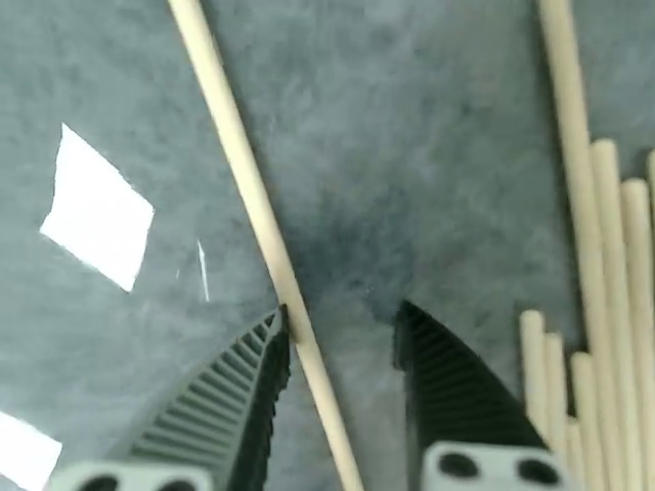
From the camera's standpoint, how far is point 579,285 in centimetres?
12.7

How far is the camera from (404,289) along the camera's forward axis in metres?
0.124

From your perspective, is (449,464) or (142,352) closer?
(449,464)

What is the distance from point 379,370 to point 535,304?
4.7cm

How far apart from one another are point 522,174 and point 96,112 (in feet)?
0.334

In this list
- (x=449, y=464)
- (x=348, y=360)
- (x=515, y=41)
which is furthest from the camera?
(x=348, y=360)

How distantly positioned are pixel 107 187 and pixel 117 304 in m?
0.031

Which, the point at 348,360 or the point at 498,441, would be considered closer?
the point at 498,441

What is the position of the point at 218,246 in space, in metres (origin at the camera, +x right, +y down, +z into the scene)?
(-0.027, 0.000, 0.116)

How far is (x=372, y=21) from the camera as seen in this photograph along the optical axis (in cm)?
10.2

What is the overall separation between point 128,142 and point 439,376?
8.6 cm

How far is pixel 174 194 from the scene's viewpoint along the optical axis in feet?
0.365

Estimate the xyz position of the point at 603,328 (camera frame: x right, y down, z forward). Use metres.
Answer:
(0.076, 0.023, 0.128)

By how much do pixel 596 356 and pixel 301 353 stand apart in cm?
8.3

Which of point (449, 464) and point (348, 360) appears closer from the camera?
point (449, 464)

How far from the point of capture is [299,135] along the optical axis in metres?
0.109

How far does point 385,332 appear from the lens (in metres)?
0.128

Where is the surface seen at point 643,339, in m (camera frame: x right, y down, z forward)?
(0.089, 0.026, 0.129)

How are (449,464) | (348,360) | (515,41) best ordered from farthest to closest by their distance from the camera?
(348,360) > (515,41) > (449,464)

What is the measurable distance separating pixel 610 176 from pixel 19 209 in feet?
0.469

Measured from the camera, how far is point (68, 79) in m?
0.102

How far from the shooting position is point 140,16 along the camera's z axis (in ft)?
0.324

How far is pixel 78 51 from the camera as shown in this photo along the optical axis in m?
0.100
